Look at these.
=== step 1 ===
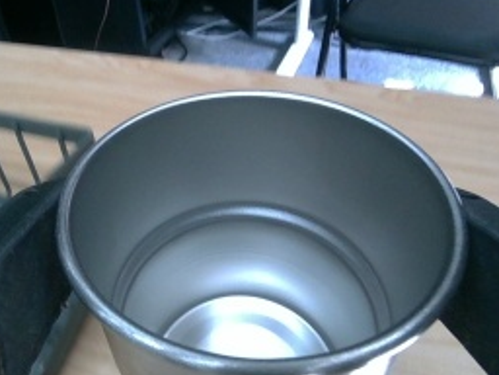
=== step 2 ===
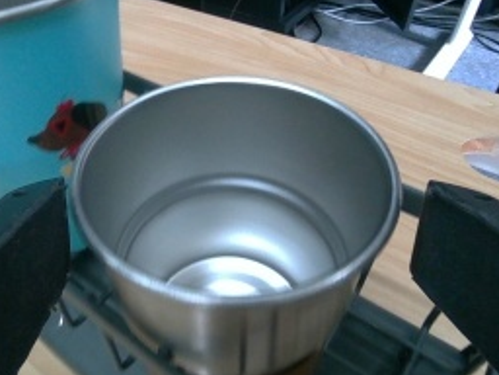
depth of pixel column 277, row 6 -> about 59.5 in
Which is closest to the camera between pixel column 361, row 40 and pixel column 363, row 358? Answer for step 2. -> pixel column 363, row 358
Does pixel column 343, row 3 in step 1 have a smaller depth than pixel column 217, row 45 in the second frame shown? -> no
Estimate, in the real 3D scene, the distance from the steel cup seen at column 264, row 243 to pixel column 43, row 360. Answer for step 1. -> about 5.2 in
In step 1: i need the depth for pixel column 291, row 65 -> about 67.8 in
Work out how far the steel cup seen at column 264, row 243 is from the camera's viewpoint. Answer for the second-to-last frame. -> about 5.3 in
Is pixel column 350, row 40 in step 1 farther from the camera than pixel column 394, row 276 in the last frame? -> yes
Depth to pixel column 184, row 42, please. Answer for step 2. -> about 16.5 in
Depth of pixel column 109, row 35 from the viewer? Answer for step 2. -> about 5.3 in
